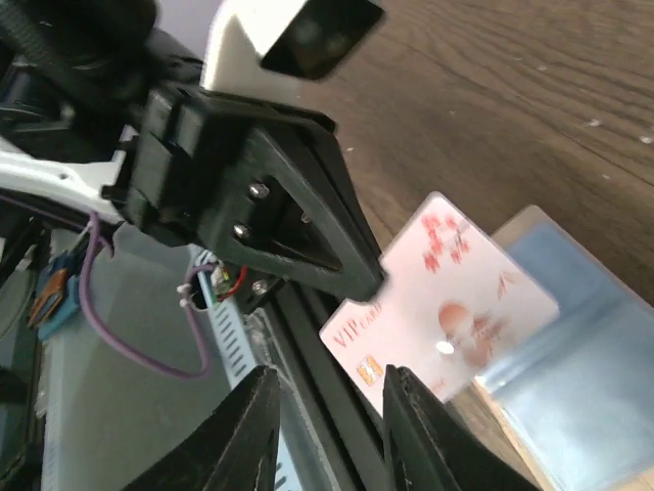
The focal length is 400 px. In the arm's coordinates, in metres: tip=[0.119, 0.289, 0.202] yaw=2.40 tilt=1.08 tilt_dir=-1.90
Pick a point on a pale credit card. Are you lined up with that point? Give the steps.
Pale credit card: pixel (455, 306)
Going straight down, the gripper lands at: (527, 434)
Error right in the picture ≈ 0.016 m, ignoring height (the point only appears left of the landing spot because of the viewpoint)
Error up in the picture ≈ 0.033 m
Picture right, in the arm's axes = (cos(yaw), sin(yaw)) = (cos(2.40), sin(2.40)) = (-0.737, 0.675)
Picture up, in the arm's axes = (-sin(yaw), cos(yaw)) = (-0.675, -0.737)
Move = error right * picture right + error up * picture up = 0.016 * (-0.737, 0.675) + 0.033 * (-0.675, -0.737) = (-0.034, -0.014) m
Target = tip + move = (0.119, 0.289) + (-0.034, -0.014) = (0.085, 0.275) m
Length of the move = sqrt((-0.034)^2 + (-0.014)^2) = 0.037 m
Lined up (within 0.02 m)? 0.037 >= 0.02, so no
